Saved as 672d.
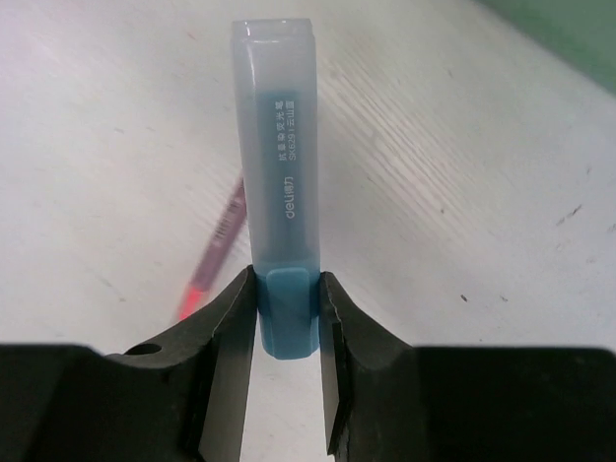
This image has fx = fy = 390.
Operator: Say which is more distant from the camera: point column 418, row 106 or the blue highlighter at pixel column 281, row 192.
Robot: Looks like point column 418, row 106.
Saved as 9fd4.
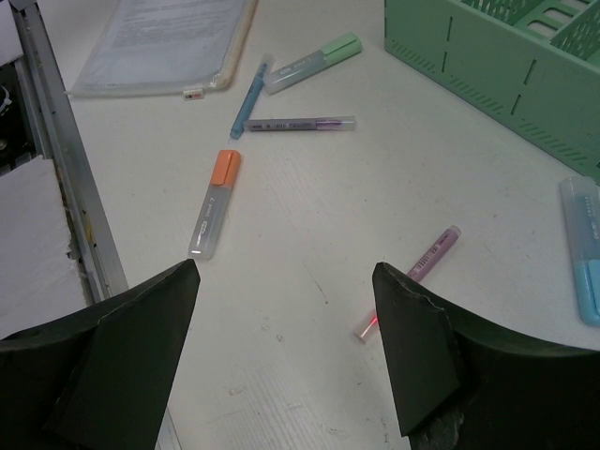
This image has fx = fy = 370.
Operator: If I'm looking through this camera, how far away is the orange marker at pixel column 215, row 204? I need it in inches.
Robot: Depth: 14.1 inches.
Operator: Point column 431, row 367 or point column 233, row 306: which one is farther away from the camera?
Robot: I think point column 233, row 306.
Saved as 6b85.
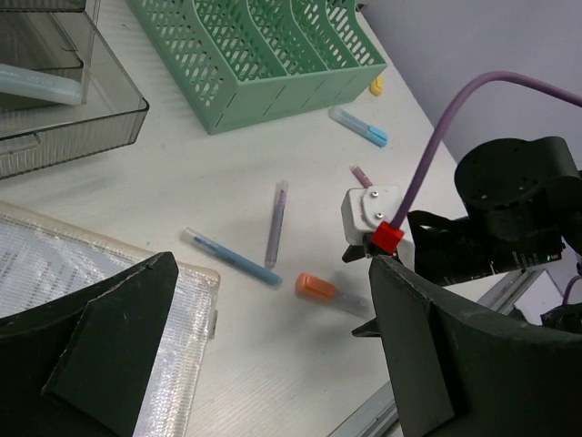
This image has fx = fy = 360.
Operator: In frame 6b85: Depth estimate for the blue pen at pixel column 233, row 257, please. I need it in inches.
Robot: Estimated at 14.8 inches.
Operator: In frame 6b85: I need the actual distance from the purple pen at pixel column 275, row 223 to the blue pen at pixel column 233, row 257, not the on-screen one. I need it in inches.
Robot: approx 2.9 inches
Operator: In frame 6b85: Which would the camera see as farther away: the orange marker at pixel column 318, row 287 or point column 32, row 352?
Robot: The orange marker at pixel column 318, row 287 is further away.
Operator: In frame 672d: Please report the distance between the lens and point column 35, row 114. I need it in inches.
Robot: Close to 8.7 inches.
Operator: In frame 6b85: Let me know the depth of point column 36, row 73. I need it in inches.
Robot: Point column 36, row 73 sits about 11.1 inches away.
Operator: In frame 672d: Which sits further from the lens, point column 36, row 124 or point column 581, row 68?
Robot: Point column 36, row 124 is more distant.
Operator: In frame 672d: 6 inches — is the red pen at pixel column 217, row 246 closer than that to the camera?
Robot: no
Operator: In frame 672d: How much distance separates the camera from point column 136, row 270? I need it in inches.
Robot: That's 9.2 inches.
